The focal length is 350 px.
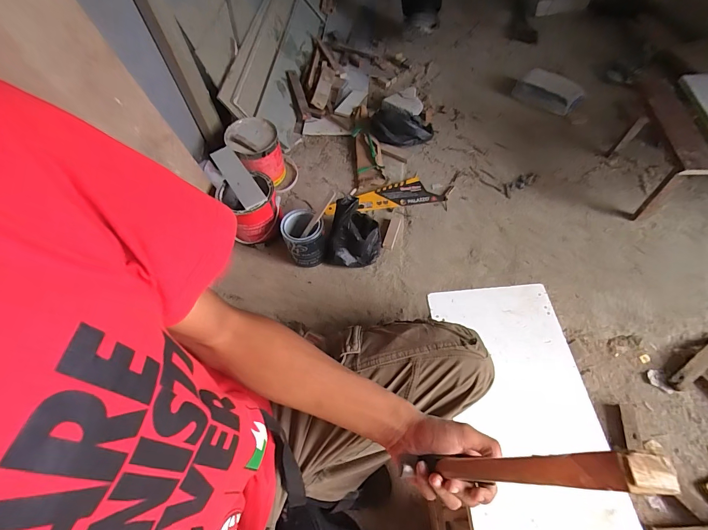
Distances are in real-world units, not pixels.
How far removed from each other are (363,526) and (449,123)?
122.2 centimetres

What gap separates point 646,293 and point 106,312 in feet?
3.683

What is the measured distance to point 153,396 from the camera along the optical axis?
21.6 centimetres

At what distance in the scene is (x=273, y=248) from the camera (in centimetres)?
99.0

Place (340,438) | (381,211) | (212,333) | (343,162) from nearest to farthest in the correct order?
(212,333)
(340,438)
(381,211)
(343,162)

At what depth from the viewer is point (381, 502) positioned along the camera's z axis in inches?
27.93

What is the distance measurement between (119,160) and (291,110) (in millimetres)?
1132

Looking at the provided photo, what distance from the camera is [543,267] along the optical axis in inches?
36.64

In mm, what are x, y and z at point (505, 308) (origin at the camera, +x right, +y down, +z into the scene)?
(277, 79, 642)

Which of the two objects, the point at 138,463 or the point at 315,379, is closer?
the point at 138,463

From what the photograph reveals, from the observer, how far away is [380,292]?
3.026 feet

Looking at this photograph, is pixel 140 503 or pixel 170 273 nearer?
pixel 140 503

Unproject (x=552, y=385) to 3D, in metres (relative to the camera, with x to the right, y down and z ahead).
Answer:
(0.324, 0.198, 0.575)

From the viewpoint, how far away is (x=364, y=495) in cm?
72.2

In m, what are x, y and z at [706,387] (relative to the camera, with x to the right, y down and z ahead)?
(0.794, 0.278, 0.794)

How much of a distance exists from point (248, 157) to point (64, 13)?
0.482 meters

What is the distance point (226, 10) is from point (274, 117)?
33.6 cm

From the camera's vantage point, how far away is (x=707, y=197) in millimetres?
1032

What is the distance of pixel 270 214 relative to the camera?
3.045ft

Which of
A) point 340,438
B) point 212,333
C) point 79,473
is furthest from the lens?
point 340,438

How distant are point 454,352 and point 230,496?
298 mm

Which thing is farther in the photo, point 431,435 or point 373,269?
point 373,269

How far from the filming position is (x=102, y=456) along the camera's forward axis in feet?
0.597
